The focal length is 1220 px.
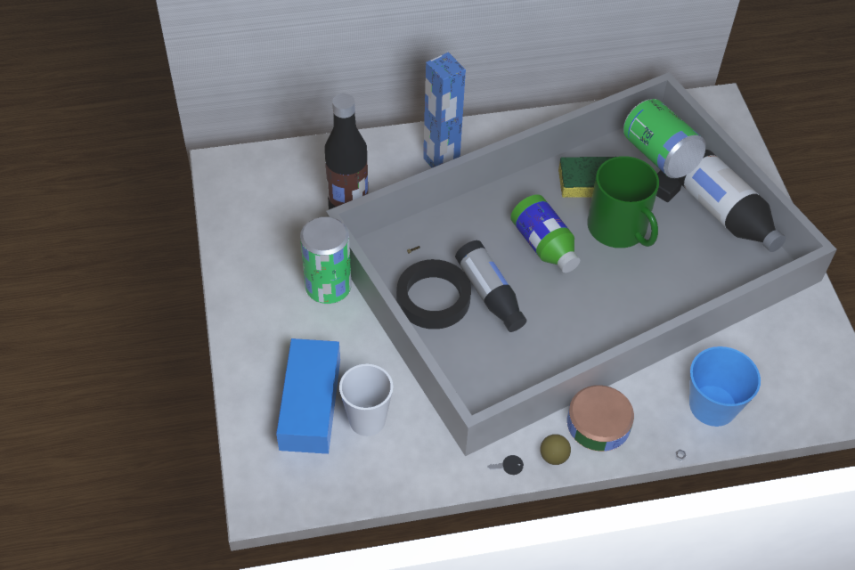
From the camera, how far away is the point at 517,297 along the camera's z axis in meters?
1.73

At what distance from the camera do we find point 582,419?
5.186 ft

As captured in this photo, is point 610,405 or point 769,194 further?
point 769,194

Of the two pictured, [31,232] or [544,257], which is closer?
[544,257]

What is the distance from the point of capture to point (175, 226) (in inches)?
104.47

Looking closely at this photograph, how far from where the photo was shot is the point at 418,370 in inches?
64.01

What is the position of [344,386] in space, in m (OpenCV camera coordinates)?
(-0.107, 0.131, 1.558)

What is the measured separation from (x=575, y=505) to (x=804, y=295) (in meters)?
0.71

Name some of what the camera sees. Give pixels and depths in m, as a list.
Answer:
- bottle [491,284]: 1.687 m

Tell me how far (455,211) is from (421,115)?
0.943ft

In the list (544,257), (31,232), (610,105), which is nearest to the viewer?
(544,257)

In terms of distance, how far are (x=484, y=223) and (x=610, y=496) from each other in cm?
73.5

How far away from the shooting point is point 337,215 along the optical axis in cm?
172.2

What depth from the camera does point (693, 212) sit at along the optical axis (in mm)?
1835

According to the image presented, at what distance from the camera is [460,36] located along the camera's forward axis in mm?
1921

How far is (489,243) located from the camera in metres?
1.79

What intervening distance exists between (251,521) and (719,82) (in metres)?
1.88

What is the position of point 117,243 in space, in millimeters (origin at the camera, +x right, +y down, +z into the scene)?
(-670, -89, 2623)
